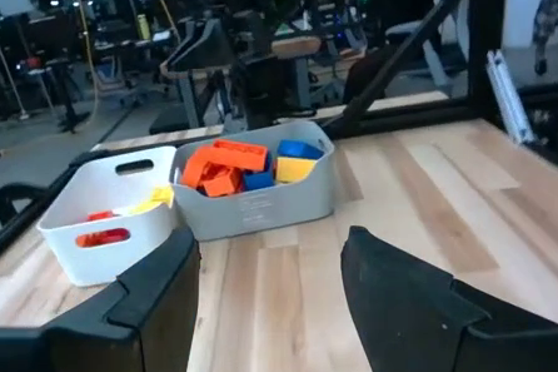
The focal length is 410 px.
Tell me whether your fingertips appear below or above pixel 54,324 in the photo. above
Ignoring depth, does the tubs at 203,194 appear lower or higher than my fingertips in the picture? higher
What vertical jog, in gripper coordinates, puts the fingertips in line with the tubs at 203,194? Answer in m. 0.125 metres down
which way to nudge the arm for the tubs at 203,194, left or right left
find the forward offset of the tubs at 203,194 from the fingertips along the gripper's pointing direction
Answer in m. 0.341 metres
